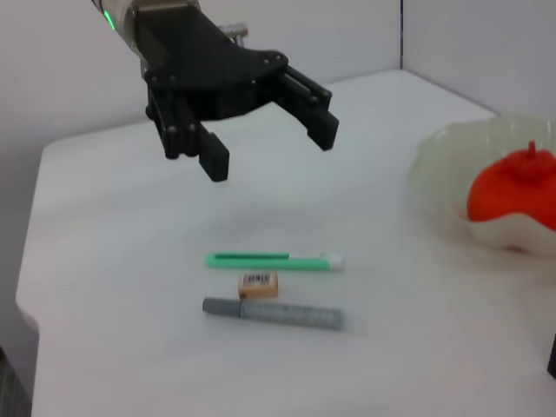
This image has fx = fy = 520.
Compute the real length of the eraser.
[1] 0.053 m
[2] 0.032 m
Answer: 2
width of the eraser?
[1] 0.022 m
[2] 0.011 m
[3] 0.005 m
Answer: 1
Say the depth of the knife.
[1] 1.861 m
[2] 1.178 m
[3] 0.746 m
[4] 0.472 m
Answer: 4
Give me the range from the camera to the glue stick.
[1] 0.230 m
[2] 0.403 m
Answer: 2
